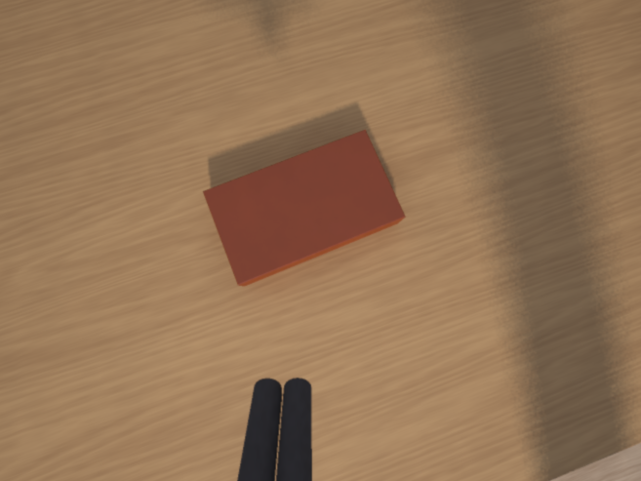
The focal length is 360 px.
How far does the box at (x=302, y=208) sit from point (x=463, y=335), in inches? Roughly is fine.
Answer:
About 7 inches, straight-line.
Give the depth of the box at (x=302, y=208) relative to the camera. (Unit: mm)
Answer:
It's roughly 322 millimetres from the lens.
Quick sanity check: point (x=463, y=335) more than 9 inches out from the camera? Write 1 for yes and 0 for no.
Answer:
1
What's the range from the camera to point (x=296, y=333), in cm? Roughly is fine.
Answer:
Depth: 34 centimetres.
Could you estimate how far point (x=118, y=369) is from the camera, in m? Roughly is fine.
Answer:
It's roughly 0.33 metres from the lens.
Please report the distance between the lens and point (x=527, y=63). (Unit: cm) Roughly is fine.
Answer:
That's 39 centimetres.
